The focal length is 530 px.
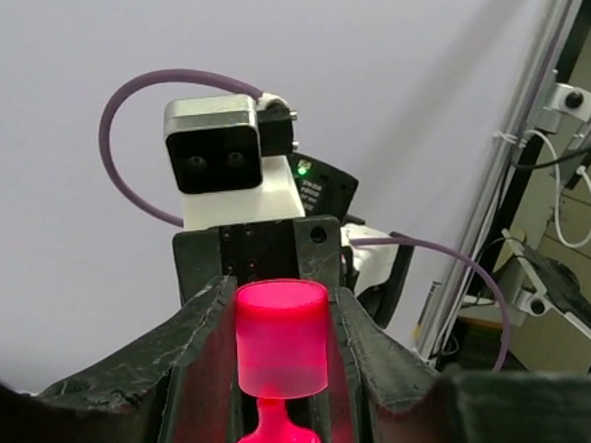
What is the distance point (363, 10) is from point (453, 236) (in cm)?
34.2

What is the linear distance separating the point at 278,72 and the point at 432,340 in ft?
1.505

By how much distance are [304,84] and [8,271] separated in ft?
1.657

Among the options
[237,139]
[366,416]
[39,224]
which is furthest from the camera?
[39,224]

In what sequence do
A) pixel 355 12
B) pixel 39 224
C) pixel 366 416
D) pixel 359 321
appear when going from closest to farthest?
pixel 366 416, pixel 359 321, pixel 355 12, pixel 39 224

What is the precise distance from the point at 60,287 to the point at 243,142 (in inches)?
25.39

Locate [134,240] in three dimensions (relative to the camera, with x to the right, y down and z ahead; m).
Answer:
(-0.235, 0.028, 0.771)

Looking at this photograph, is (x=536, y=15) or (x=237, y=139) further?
(x=536, y=15)

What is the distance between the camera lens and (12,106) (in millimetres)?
714

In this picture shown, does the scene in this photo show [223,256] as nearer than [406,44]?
Yes

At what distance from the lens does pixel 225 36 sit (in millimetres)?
695

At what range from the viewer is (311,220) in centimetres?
23.8

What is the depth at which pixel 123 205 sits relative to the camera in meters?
0.757

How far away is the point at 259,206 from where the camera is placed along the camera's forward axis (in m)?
0.258

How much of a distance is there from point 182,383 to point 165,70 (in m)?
0.672

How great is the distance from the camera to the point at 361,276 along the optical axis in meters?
0.518

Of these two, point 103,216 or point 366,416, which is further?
point 103,216

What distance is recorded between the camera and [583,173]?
22.89 inches

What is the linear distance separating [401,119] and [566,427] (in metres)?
0.727

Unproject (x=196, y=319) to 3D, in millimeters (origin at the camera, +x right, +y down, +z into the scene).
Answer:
(-20, 20, 108)

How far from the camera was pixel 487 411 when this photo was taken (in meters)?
0.033

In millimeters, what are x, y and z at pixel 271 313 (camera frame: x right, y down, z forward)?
(-6, 24, 134)

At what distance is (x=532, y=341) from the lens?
3436 mm
